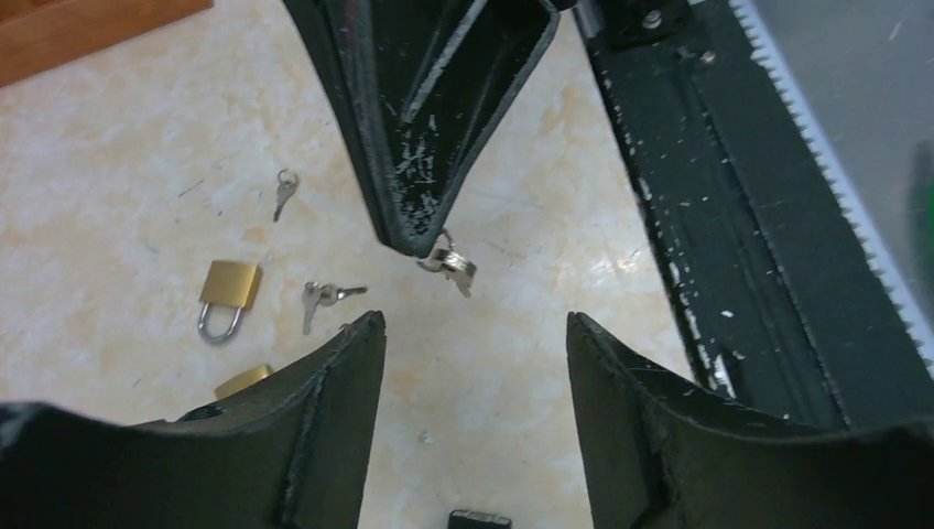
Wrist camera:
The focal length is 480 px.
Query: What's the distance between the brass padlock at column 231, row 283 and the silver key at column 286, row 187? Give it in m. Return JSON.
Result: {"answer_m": 0.084}
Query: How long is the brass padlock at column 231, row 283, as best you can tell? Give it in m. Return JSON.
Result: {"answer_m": 0.058}
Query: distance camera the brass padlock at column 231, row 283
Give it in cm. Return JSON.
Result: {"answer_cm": 32.9}
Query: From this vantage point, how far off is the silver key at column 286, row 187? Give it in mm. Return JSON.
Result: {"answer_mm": 366}
